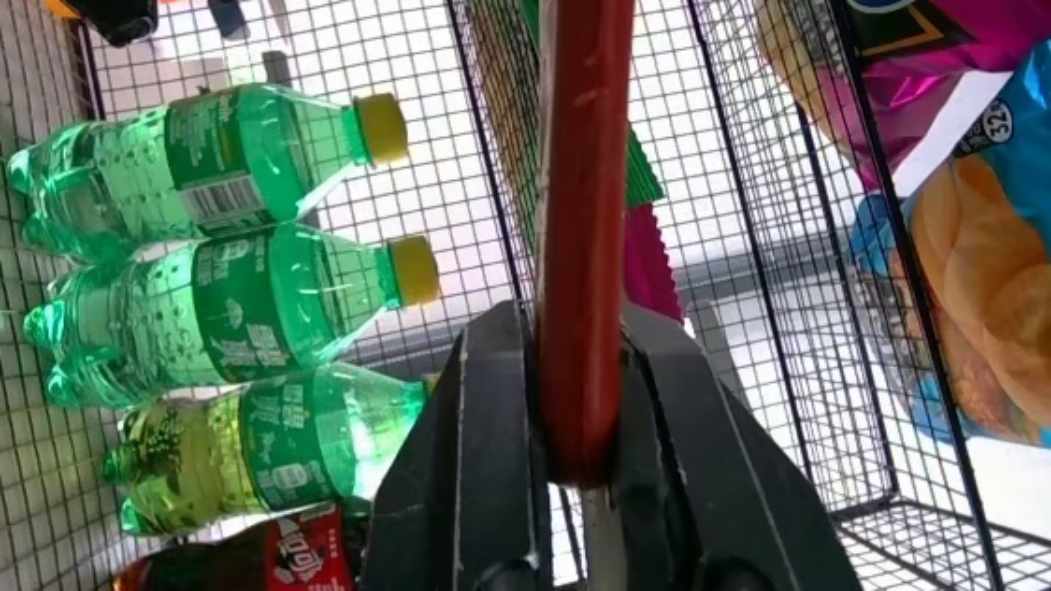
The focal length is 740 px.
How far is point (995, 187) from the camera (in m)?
0.233
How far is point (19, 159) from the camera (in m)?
0.301
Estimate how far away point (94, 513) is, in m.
0.304
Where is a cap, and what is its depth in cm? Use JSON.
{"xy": [384, 129], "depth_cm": 32.1}
